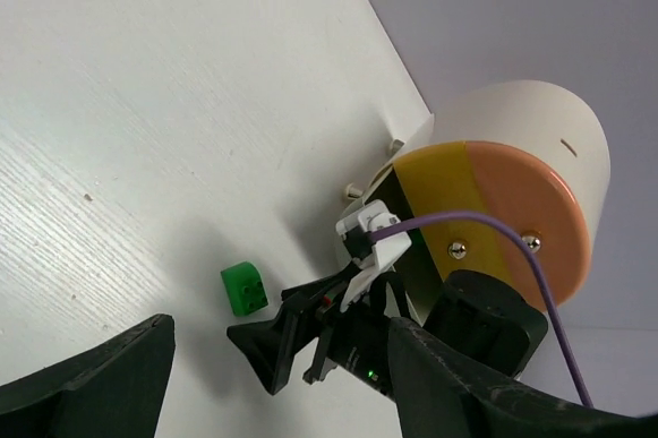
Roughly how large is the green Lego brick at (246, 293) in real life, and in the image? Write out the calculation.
True span ~ 4.8 cm
Opposite edges: (237, 265), (252, 311)
Span in the image = sqrt((252 - 237)**2 + (311 - 265)**2) = 48 px
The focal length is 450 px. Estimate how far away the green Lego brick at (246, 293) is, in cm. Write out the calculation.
Depth = focal length * true span / span in the image = 450 * 4.8 / 48 = 45.0 cm
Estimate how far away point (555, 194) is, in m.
0.39
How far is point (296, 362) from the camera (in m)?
0.50
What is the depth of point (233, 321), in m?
0.44
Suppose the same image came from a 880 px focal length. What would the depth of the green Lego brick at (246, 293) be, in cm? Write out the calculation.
Depth = focal length * true span / span in the image = 880 * 4.8 / 48 = 88.0 cm
